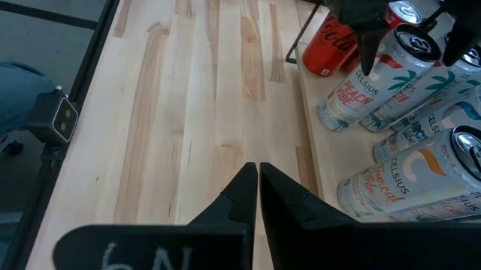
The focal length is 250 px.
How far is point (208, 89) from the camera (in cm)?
40.5
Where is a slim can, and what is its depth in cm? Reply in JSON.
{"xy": [460, 112], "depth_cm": 25.7}
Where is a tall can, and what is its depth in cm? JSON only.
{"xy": [408, 51], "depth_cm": 24.5}
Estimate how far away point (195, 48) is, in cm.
44.2
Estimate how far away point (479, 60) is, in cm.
27.1
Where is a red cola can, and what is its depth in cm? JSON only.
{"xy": [331, 46], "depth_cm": 36.0}
